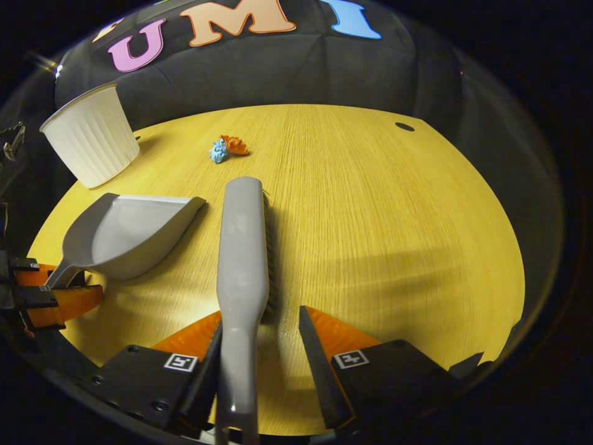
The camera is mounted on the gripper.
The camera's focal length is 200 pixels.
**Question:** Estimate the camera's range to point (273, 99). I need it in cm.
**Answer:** 54.4 centimeters

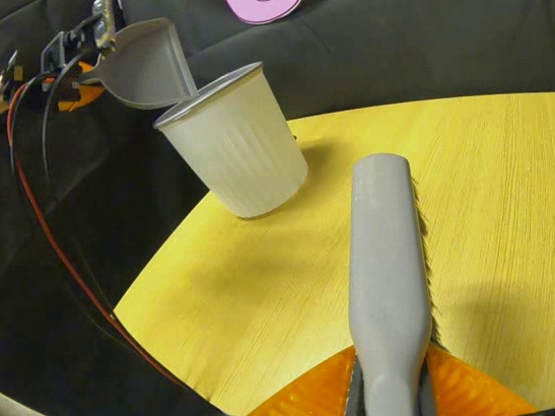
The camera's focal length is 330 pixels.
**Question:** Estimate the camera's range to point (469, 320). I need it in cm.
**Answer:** 25.1 centimeters

